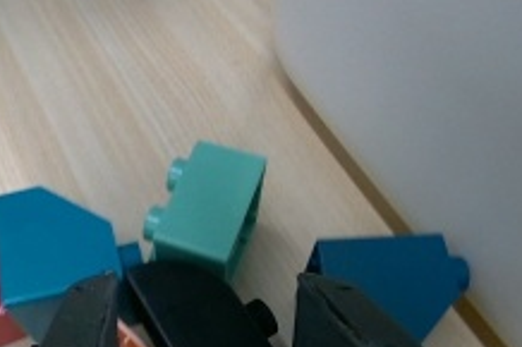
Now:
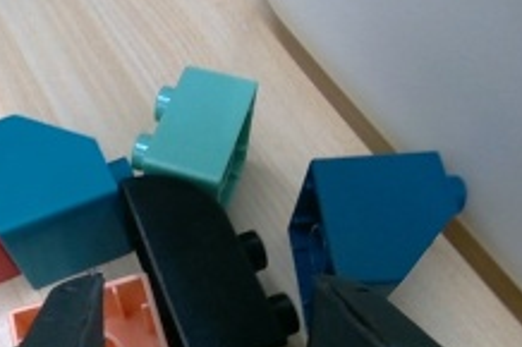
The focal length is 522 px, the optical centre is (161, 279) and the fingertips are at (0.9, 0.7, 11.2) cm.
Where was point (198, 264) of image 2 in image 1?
[205, 344]
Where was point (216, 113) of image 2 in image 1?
[226, 189]
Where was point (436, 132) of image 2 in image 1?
[442, 209]
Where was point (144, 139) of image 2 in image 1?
[157, 212]
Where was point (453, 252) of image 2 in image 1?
[461, 322]
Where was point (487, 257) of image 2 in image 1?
[492, 333]
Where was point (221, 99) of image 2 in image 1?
[231, 175]
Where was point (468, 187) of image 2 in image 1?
[471, 267]
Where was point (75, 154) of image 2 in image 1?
[90, 231]
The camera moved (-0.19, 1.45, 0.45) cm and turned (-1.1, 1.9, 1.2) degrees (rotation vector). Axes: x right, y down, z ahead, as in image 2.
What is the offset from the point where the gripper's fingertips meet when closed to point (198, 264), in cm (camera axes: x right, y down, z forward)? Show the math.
Same point in image 1: (205, 344)
Lens distortion: small
Without the rotation = (205, 344) rotated by (1.1, -1.9, -1.2) degrees = (189, 333)
Parallax in y = 333 - 264 = 69 px
Pixels from centre = 333 - 279 = 54 px
Depth = (focal length * move down - pixels from centre * move ahead) / parallax = (522 * 1.45 - 54 * 0.45) / 69 = (756.9 - 24.3) / 69 = 732.6 / 69 = 10.6 cm
Right of the camera = (x - centre x) * depth / focal length = (198 - 161) * 10.6 / 522 = 0.8 cm
Down from the camera = (y - centre y) * depth / focal length = (264 - 279) * 10.6 / 522 = -0.3 cm
Offset = (right, down, depth) - fingertips = (0.8, -0.3, 10.6) - (0.9, 0.7, 11.2) = (-0.1, -1.0, -0.6) cm
Is that point where the fingertips would close? maybe
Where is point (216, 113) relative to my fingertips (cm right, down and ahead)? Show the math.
Same point in image 1: (226, 189)
Lens distortion: small
Without the rotation = (226, 189) rotated by (1.1, -1.9, -1.2) degrees = (207, 178)
Parallax in y = 178 - 113 = 65 px
Pixels from centre = 178 - 279 = -101 px
Depth = (focal length * move down - pixels from centre * move ahead) / parallax = (522 * 1.45 - (-101) * 0.45) / 65 = (756.9 - (-45.45)) / 65 = 802.35 / 65 = 12.3 cm
Right of the camera = (x - centre x) * depth / focal length = (216 - 161) * 12.3 / 522 = 1.3 cm
Down from the camera = (y - centre y) * depth / focal length = (113 - 279) * 12.3 / 522 = -3.9 cm
Offset = (right, down, depth) - fingertips = (1.3, -3.9, 12.3) - (0.9, 0.7, 11.2) = (0.4, -4.6, 1.1) cm
Is that point where the fingertips would close? no
